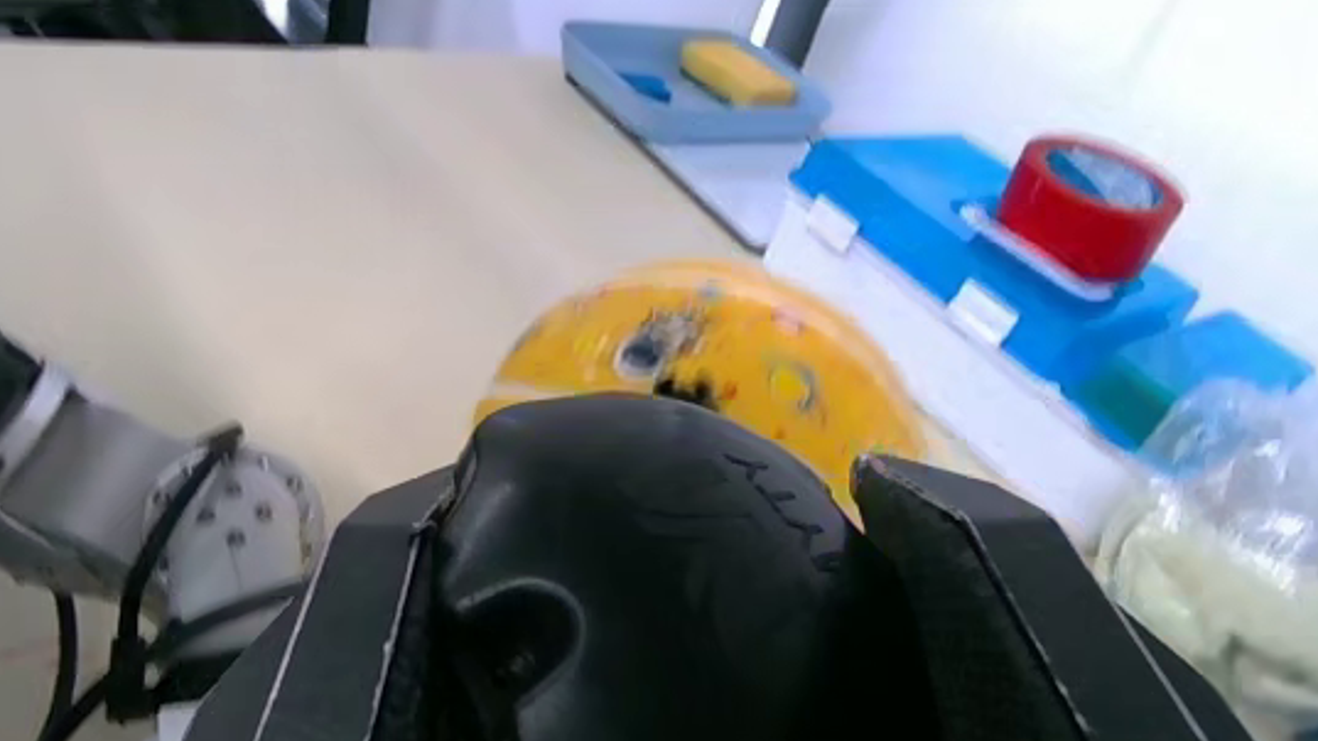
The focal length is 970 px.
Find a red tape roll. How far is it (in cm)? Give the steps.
Position in the image: (1090, 204)
Edge pixels: (1020, 159), (1156, 247)
Apparent span = sqrt((1156 - 1020)**2 + (247 - 159)**2) = 162 px
Real span ~ 9.2 cm
Depth = focal length * real span / apparent span = 970 * 9.2 / 162 = 55.1 cm
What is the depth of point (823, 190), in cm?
60.3
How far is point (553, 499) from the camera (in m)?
0.076
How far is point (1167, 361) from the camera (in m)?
0.496
